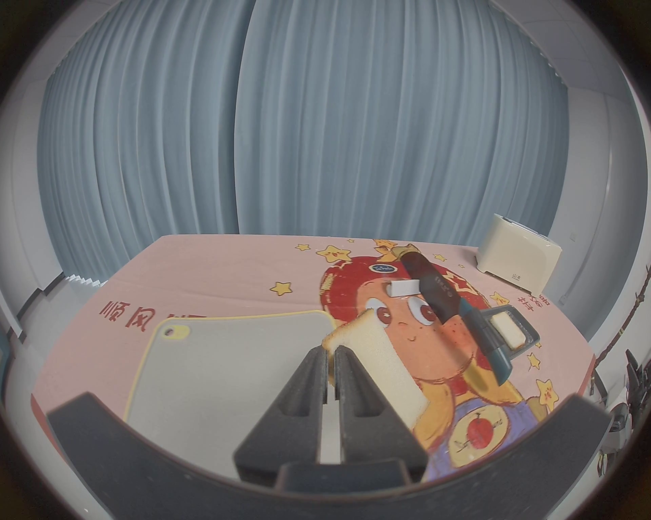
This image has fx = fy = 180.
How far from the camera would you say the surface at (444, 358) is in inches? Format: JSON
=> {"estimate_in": 7.5}
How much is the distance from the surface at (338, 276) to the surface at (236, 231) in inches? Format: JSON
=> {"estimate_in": 33.4}
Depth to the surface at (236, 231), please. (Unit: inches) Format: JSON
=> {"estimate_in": 37.9}
